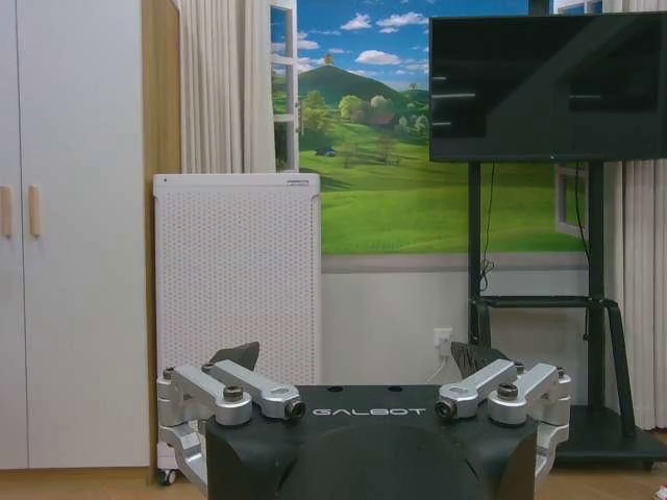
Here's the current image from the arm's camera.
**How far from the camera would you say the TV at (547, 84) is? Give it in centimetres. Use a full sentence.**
The TV at (547, 84) appears at a camera distance of 157 cm.

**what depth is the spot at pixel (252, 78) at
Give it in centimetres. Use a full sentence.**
Judging by eye, the spot at pixel (252, 78) is 167 cm from the camera.

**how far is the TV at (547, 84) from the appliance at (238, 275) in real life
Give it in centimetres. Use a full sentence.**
The 3D distance between the appliance at (238, 275) and the TV at (547, 84) comes to 137 cm.

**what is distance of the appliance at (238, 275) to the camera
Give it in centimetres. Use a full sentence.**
Along the camera's viewing axis, the appliance at (238, 275) is 135 cm out.

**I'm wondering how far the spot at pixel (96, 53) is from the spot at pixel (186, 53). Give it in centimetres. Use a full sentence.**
The Euclidean distance from the spot at pixel (186, 53) to the spot at pixel (96, 53) measures 41 cm.

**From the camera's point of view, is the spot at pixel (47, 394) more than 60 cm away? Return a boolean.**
True

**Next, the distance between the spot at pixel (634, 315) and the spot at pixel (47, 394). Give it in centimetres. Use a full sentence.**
The distance separating the spot at pixel (634, 315) and the spot at pixel (47, 394) is roughly 223 cm.

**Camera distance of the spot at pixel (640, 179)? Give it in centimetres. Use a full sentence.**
The camera is separated from the spot at pixel (640, 179) by 170 cm.

